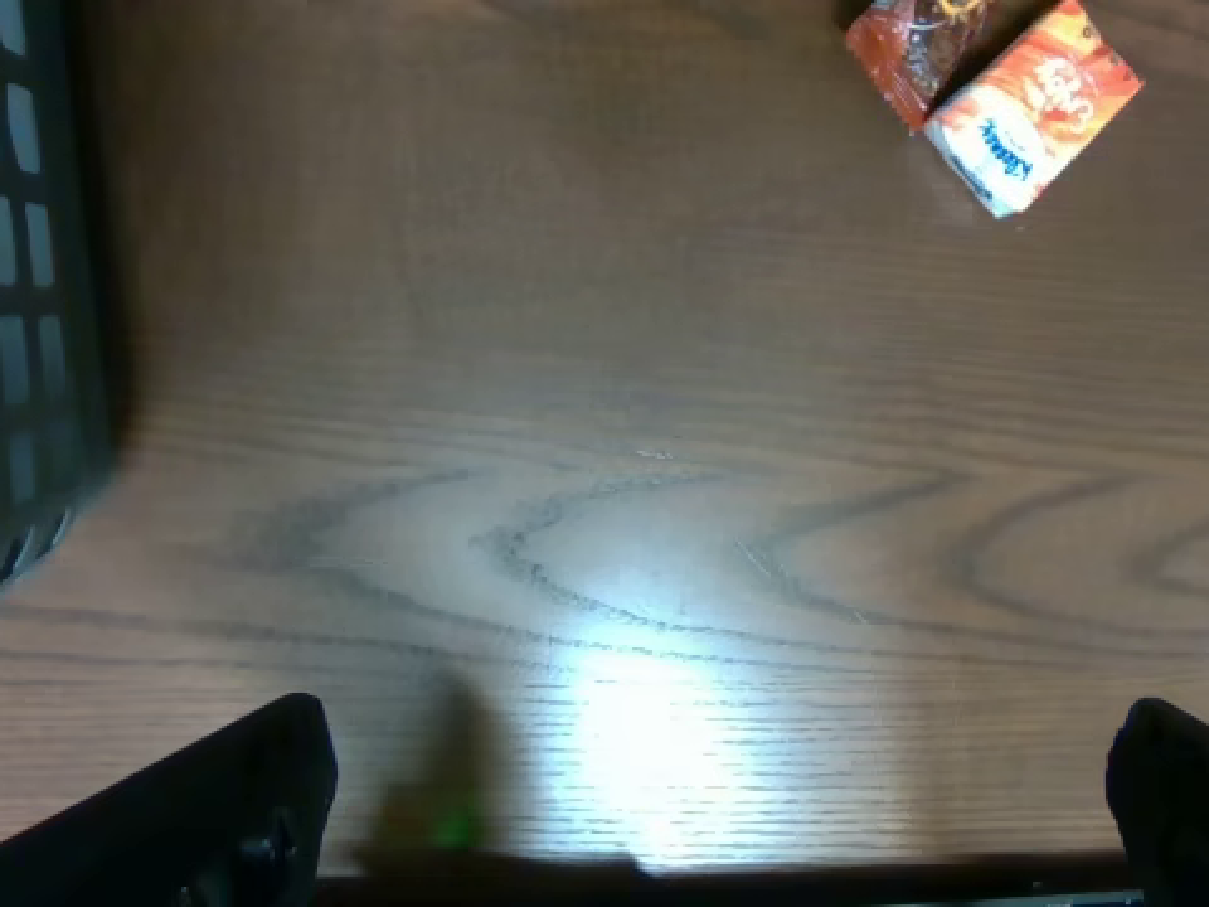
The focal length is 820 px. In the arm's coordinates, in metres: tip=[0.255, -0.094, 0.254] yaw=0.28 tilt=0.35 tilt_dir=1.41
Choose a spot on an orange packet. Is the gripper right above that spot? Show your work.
Orange packet: at (1026, 114)
Going straight down, the gripper lands at: (619, 444)
Gap right in the image: about 0.160 m
Gap up in the image: about 0.136 m
Image right, in the arm's axes = (cos(yaw), sin(yaw)) = (cos(0.28), sin(0.28)) = (0.961, 0.276)
Image up, in the arm's axes = (-sin(yaw), cos(yaw)) = (-0.276, 0.961)
Move = gap right * image right + gap up * image up = 0.160 * (0.961, 0.276) + 0.136 * (-0.276, 0.961) = (0.116, 0.175) m
Target = tip + move = (0.255, -0.094) + (0.116, 0.175) = (0.371, 0.081) m
Distance to move = sqrt(0.116^2 + 0.175^2) = 0.210 m
Lined up (within 0.02 m)? 0.210 >= 0.02, so no
